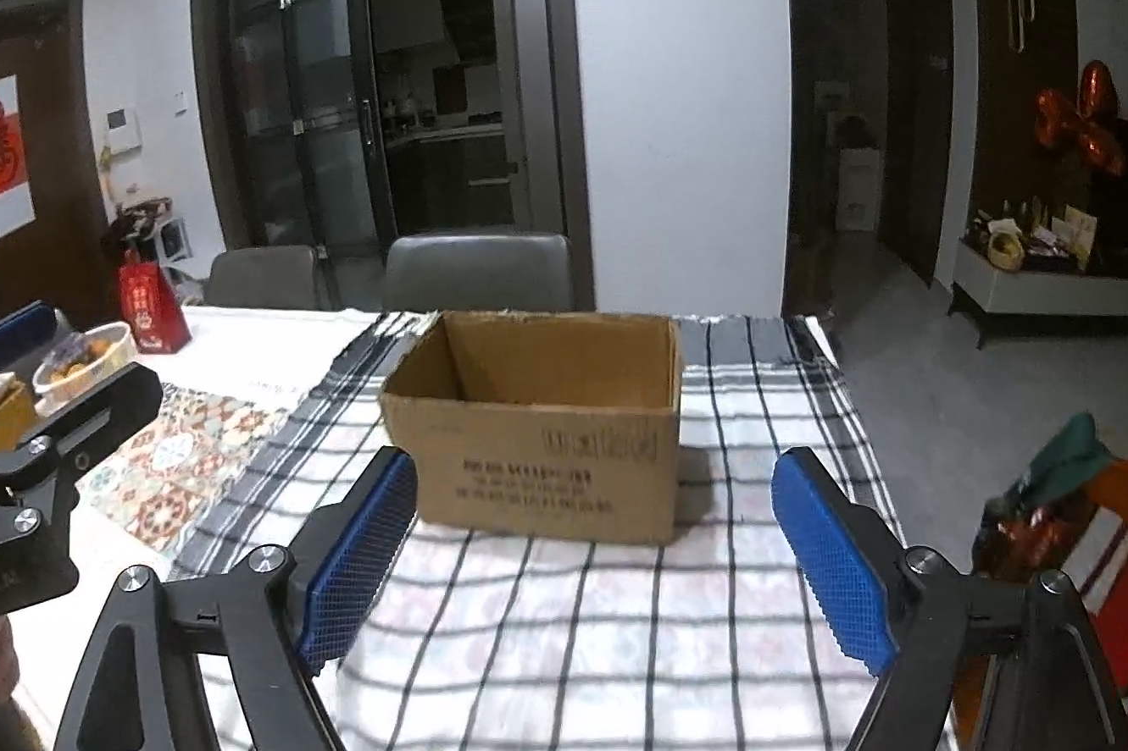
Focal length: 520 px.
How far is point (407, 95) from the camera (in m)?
3.637
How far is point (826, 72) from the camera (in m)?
3.098
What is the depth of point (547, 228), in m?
1.740
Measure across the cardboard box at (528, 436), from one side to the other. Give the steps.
True span ≈ 20.0 cm
Opposite edges: (525, 534), (533, 315)
Span in the image = √((533 − 525)² + (534 − 315)²) = 219 px
